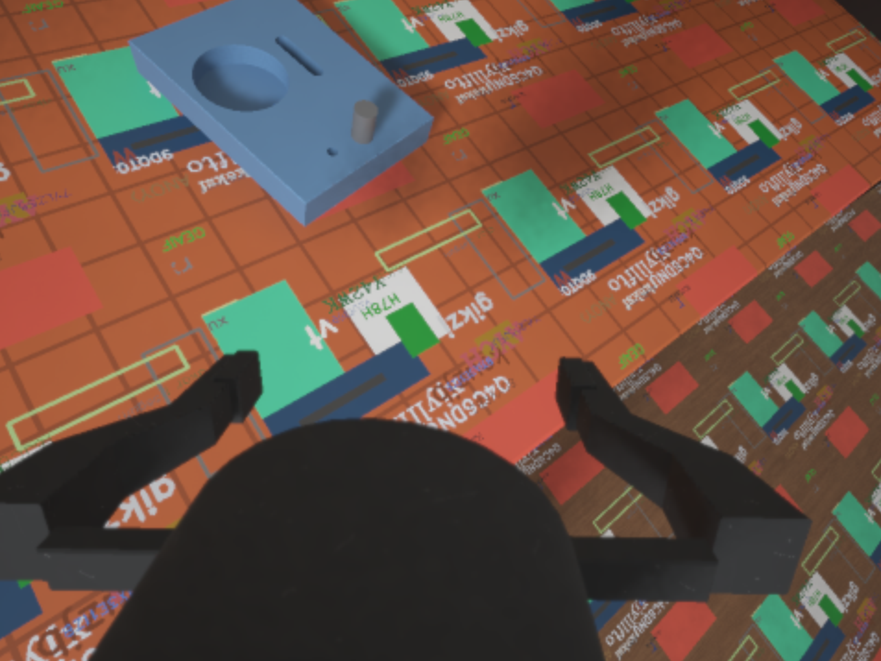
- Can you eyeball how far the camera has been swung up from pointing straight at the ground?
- Approximately 27°.
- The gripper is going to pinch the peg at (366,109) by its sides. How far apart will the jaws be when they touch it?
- Approximately 0.012 meters.
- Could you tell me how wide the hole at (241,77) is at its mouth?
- Approximately 0.047 meters.
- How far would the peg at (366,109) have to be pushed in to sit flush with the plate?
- Approximately 0.018 meters.
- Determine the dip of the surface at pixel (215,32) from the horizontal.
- Approximately 0°.
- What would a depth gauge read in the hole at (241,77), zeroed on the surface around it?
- Approximately 0.012 meters.
